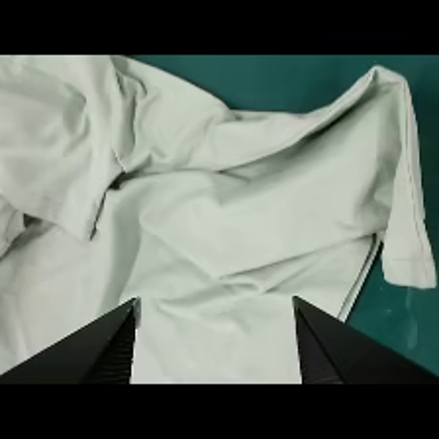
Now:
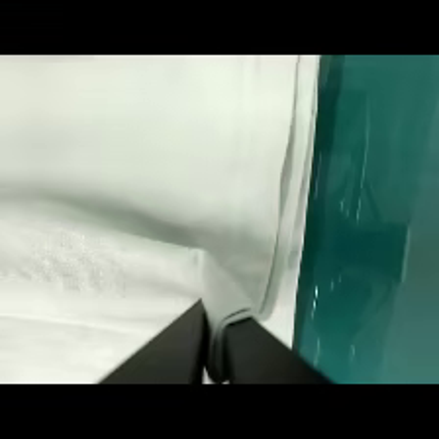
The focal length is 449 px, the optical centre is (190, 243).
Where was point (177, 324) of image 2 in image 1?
on the gripper
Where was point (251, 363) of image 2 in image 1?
on the gripper
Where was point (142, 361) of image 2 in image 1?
on the gripper
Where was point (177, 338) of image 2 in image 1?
on the gripper
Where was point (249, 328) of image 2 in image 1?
on the gripper
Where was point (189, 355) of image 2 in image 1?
on the gripper
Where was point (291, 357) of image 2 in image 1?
on the gripper
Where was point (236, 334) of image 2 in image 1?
on the gripper
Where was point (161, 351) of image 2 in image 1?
on the gripper
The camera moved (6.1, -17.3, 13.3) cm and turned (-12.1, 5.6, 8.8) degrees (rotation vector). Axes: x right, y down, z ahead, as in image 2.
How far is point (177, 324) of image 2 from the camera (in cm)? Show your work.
In image 1: it moves with the camera, so can't triangulate
Estimated depth ~ 14.1 cm
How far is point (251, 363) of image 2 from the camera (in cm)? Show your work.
In image 1: it moves with the camera, so can't triangulate
Estimated depth ~ 11.7 cm
